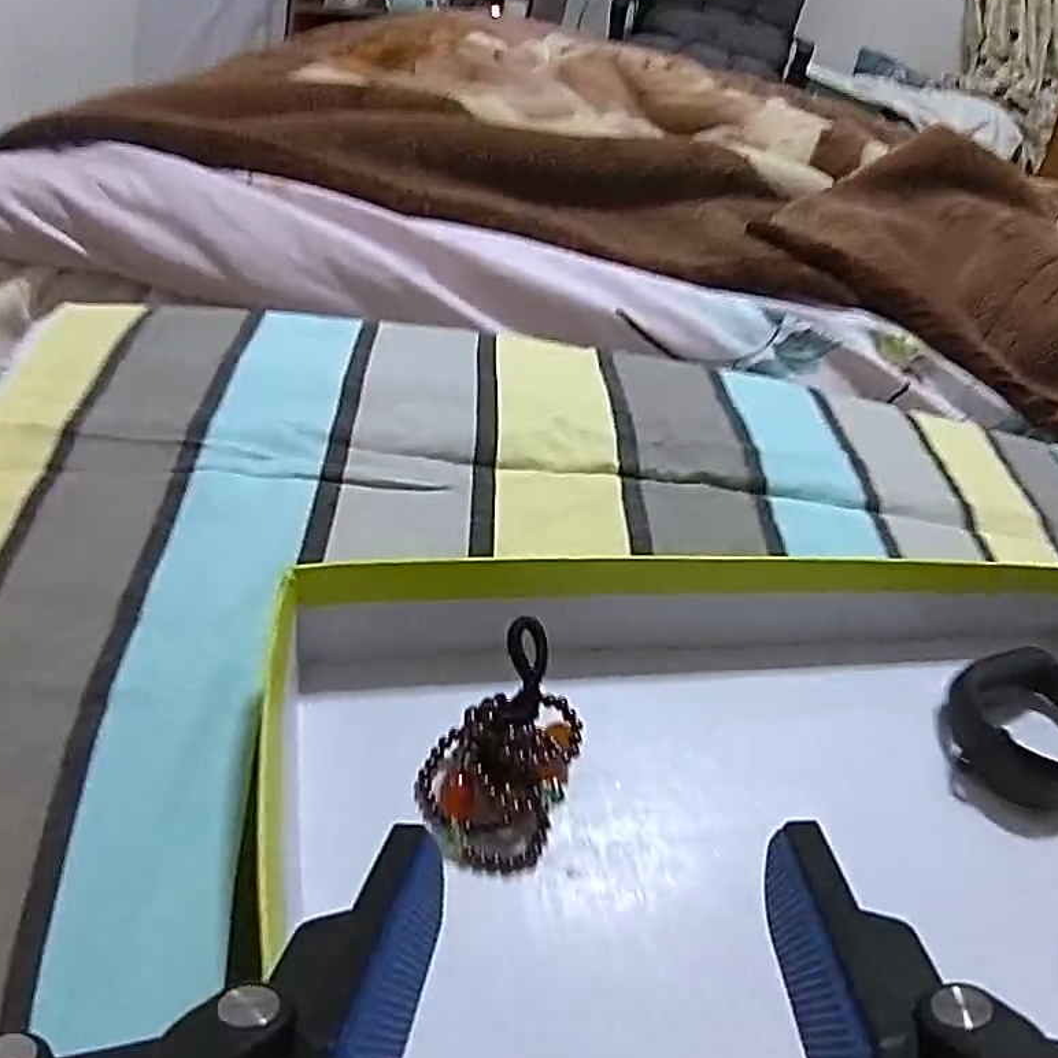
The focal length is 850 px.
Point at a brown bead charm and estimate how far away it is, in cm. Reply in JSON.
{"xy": [494, 774], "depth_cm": 18.9}
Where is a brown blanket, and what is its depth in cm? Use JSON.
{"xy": [662, 162], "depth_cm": 64.7}
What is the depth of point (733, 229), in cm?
60.2
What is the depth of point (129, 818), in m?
0.173
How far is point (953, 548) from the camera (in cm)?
32.0
